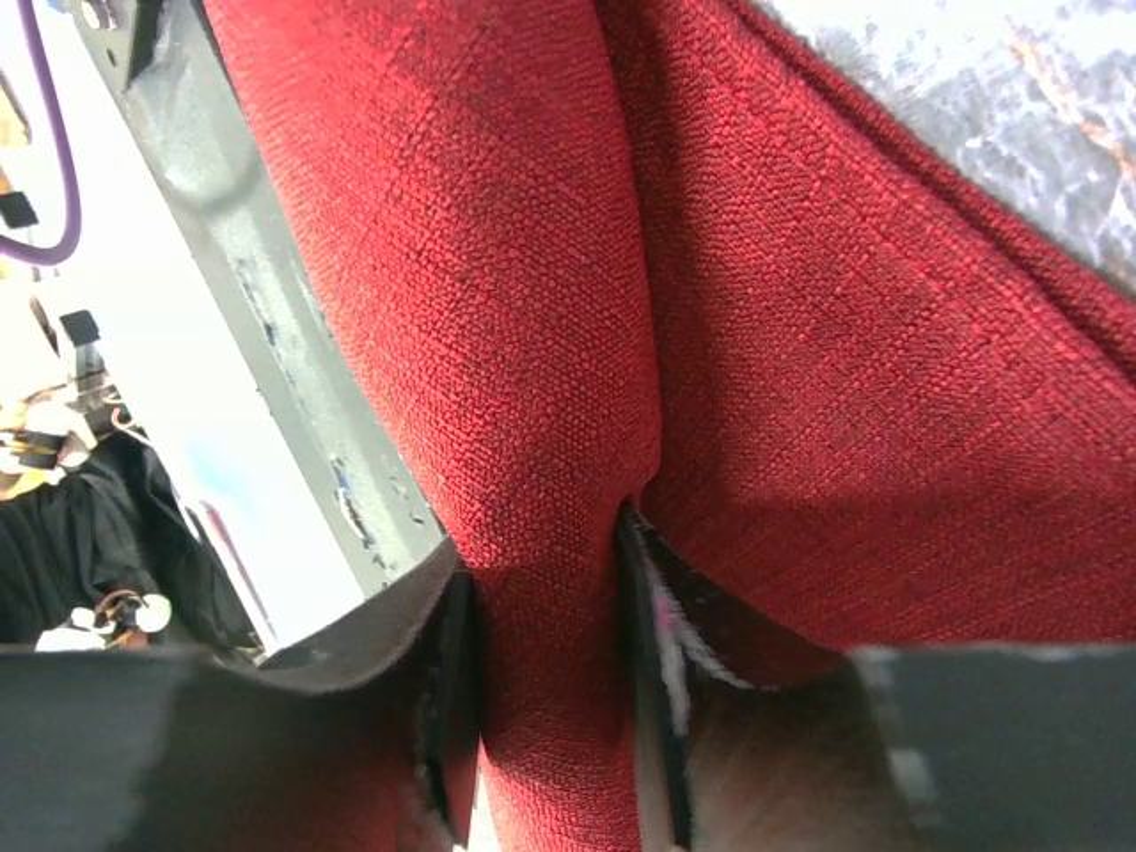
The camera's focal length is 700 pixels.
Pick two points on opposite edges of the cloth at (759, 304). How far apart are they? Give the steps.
Real size ~ 8.6 cm
Edges: (393, 435), (1012, 215)
Apparent size = sqrt((1012 - 393)**2 + (435 - 215)**2) = 657 px
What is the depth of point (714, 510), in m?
0.121
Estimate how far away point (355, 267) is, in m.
0.100
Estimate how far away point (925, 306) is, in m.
0.085
